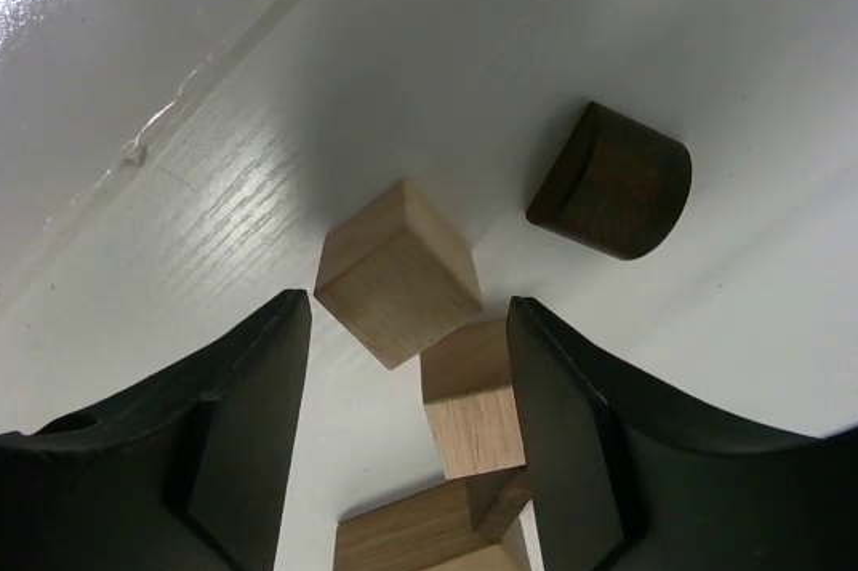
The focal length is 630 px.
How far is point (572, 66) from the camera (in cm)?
15.3
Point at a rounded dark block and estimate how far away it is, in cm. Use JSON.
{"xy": [613, 194], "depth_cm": 15.2}
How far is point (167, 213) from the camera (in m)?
0.17
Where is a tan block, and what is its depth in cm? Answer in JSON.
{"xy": [413, 551], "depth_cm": 20.1}
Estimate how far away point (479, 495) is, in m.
0.20
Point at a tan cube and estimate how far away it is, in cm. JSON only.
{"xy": [396, 279], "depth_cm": 14.1}
